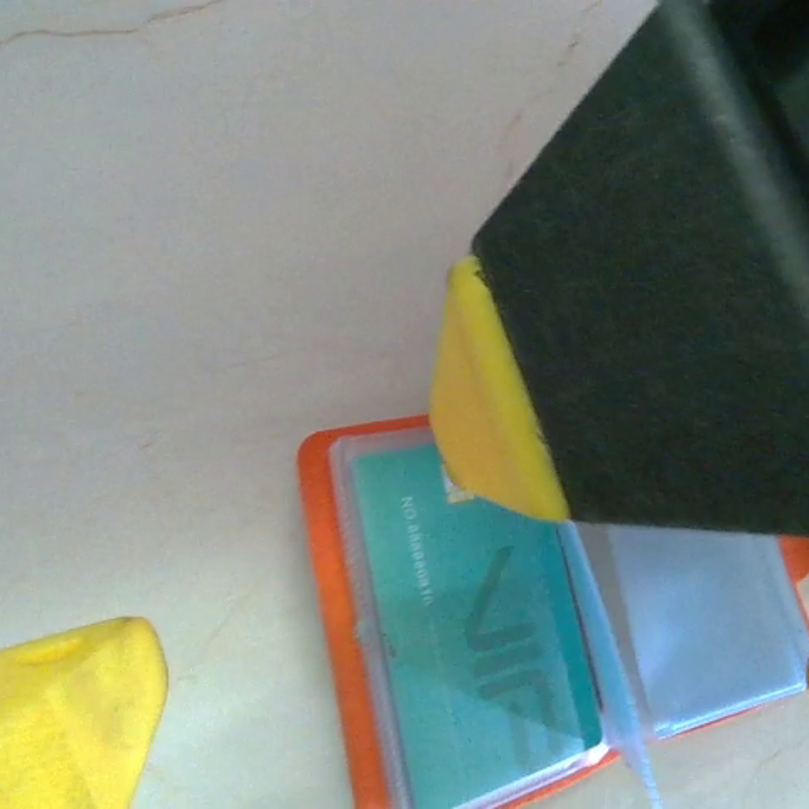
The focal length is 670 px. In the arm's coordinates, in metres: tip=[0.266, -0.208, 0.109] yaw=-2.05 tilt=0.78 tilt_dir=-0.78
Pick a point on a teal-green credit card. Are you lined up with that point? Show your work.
Teal-green credit card: pixel (491, 683)
Where the gripper would land if it went straight down: (399, 630)
Offset right in the image ≈ 0.024 m
Offset up in the image ≈ -0.013 m
Image right, in the arm's axes = (cos(yaw), sin(yaw)) = (cos(-2.05), sin(-2.05)) = (-0.461, -0.887)
Image up, in the arm's axes = (-sin(yaw), cos(yaw)) = (0.887, -0.461)
Move = offset right · image right + offset up · image up = 0.024 · (-0.461, -0.887) + (-0.013) · (0.887, -0.461) = (-0.023, -0.015) m
Goal = tip + move = (0.266, -0.208) + (-0.023, -0.015) = (0.243, -0.223) m
Distance to move = √((-0.023)² + (-0.015)²) = 0.027 m
Lined up (within 0.02 m)? 0.027 ≥ 0.02, so no
